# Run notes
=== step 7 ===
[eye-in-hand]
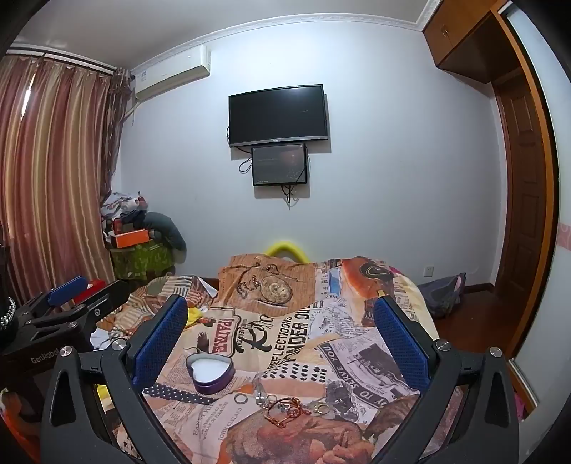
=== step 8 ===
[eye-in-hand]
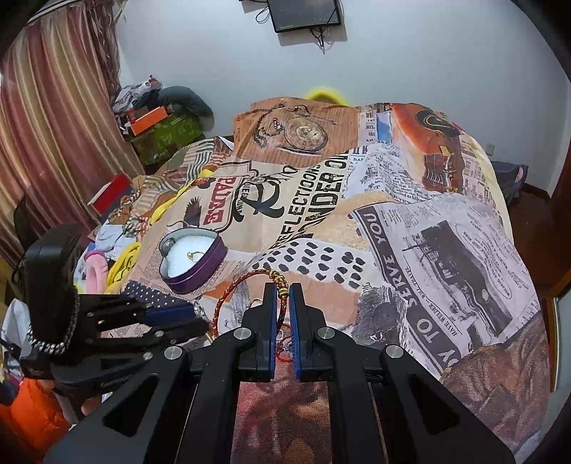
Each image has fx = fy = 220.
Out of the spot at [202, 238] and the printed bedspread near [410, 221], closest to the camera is the printed bedspread near [410, 221].
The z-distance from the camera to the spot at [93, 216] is 1.29 meters.
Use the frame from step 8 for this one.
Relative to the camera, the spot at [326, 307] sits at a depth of 0.19 meters.
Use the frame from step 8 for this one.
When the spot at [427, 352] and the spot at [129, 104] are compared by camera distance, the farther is the spot at [129, 104].
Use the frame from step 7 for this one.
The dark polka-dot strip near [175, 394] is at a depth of 0.31 meters.
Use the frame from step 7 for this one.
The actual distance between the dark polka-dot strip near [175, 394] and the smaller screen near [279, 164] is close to 1.47 meters.
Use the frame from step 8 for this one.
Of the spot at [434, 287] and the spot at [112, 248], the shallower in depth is the spot at [434, 287].
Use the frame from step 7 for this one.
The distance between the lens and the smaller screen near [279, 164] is 1.52 meters.
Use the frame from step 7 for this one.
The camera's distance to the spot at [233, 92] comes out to 1.52 meters.
